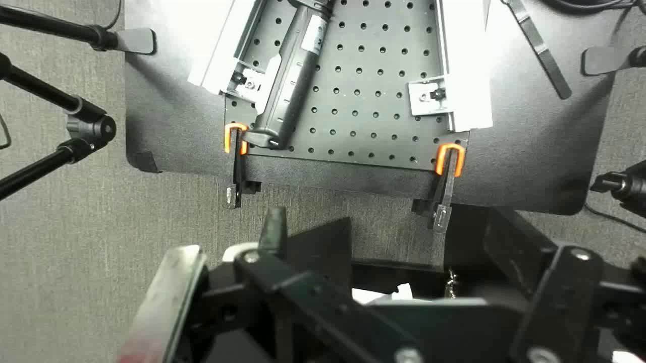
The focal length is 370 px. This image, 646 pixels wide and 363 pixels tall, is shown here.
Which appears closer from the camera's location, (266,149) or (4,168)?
(266,149)

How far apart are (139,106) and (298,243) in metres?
0.747

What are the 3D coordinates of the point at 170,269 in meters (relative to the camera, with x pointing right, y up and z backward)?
(-0.044, -0.025, -0.105)

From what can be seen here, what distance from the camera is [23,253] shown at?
1.468 metres

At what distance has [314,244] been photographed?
3.532 feet

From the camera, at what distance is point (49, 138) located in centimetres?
135.7

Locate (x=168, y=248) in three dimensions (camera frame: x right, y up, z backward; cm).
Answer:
(-58.8, -24.8, -139.4)

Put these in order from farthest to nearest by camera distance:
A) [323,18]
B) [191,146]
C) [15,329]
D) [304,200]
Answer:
1. [15,329]
2. [304,200]
3. [191,146]
4. [323,18]

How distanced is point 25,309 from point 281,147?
1692mm

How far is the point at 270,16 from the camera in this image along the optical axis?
426 mm

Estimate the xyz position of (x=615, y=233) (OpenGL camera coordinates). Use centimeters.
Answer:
(89.5, -15.7, -114.1)

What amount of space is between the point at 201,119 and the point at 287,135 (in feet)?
0.386

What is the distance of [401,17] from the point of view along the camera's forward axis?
41.3cm

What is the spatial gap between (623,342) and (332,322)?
0.097 metres

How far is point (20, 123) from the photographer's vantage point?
1358 mm

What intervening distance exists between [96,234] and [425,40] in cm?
145.1

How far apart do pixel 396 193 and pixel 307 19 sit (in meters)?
0.231

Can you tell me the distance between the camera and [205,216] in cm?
134.7

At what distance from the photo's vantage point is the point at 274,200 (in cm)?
129.8

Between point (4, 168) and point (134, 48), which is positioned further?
point (4, 168)

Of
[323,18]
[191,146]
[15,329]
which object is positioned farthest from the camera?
[15,329]

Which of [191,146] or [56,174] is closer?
[191,146]

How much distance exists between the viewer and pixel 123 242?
1.411 meters
